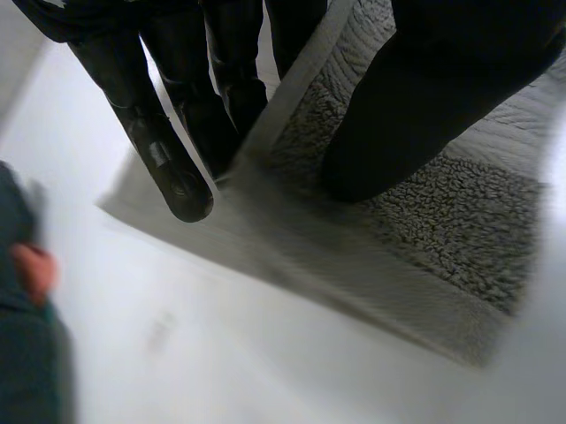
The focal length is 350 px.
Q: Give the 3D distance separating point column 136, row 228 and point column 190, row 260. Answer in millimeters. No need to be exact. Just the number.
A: 72
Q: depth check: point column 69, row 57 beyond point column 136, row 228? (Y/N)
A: Y
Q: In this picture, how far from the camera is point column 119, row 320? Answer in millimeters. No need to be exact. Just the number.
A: 246
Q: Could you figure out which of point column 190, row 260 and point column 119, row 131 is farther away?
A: point column 119, row 131
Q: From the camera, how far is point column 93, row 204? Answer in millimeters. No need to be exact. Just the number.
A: 320
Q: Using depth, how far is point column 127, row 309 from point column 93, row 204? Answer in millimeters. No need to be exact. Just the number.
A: 126
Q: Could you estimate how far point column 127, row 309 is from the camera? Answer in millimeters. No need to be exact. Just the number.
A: 245
